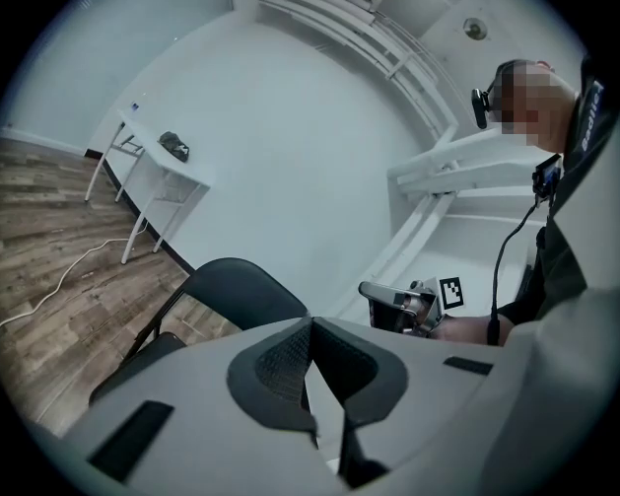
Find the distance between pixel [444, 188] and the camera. 0.940 meters.
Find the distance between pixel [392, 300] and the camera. 0.229 meters.
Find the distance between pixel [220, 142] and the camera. 1.051 meters.
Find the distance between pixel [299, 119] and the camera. 1.131 meters.
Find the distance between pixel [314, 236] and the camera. 1.362 meters.
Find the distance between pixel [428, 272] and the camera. 0.977 meters.
